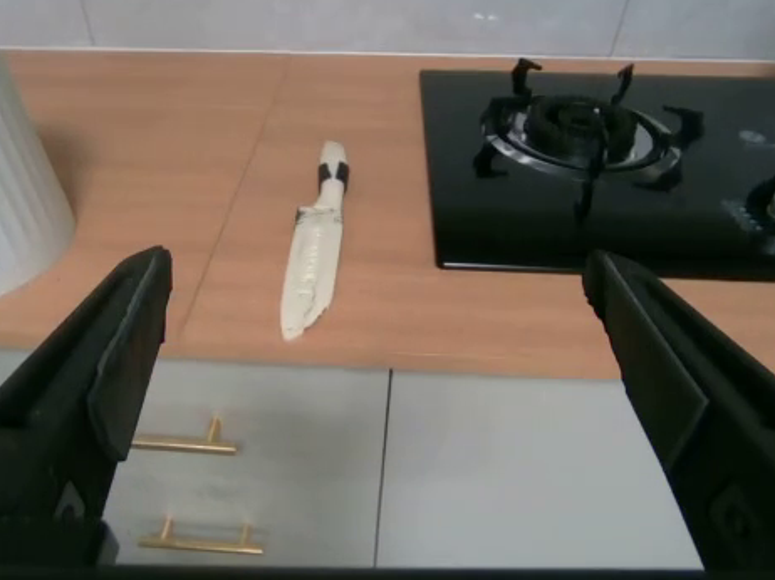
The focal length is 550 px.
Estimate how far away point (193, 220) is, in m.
0.51
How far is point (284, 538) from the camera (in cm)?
68.9
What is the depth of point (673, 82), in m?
0.72
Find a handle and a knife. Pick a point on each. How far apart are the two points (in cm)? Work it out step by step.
Handle: pixel (148, 443), depth ≈ 50.3 cm
Knife: pixel (319, 220), depth ≈ 48.3 cm
Gap across the image ≈ 25.8 cm
Depth gap = 50.3 - 48.3 = 2.0 cm
Total distance = sqrt(gap across the image^2 + depth gap^2) = sqrt(25.8^2 + 2.0^2) = 25.9 cm
